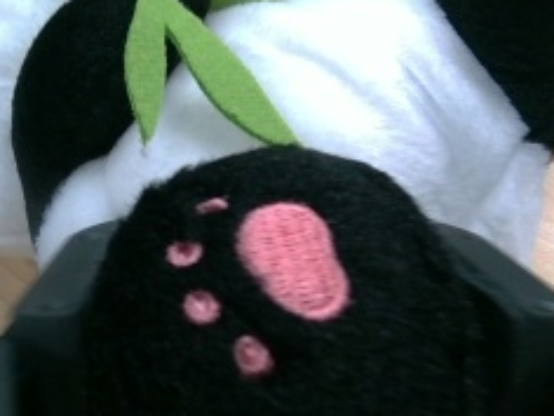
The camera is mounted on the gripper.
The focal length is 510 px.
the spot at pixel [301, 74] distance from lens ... 10.4 centimeters
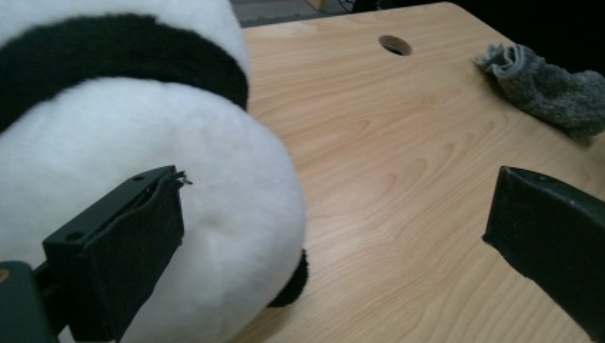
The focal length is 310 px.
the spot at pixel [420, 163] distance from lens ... 29.1 centimeters
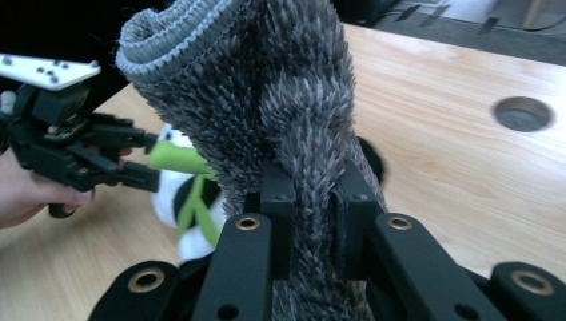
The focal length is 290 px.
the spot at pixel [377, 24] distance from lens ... 156.2 centimeters
